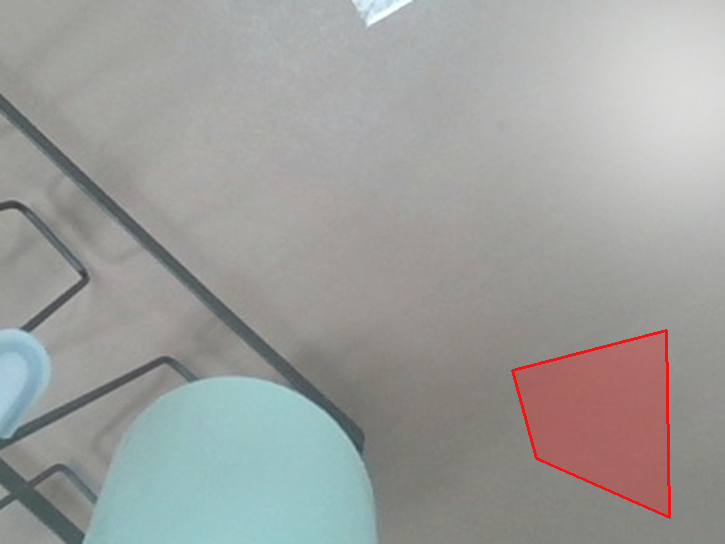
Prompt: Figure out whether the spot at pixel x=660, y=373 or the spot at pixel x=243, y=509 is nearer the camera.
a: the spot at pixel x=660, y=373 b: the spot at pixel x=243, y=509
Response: b

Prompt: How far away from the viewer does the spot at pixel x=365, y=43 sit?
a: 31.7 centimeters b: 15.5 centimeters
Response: a

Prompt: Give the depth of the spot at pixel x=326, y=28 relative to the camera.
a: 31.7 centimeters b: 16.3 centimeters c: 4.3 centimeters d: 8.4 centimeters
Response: a

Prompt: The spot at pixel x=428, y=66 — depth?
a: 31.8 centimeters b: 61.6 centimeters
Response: a

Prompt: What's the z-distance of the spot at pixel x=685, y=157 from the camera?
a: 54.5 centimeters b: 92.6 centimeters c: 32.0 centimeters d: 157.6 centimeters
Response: c

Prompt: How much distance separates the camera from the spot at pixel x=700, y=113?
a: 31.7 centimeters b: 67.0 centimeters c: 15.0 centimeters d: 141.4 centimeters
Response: a

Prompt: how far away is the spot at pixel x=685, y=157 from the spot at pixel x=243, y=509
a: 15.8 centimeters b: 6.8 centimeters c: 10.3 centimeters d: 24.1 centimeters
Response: d

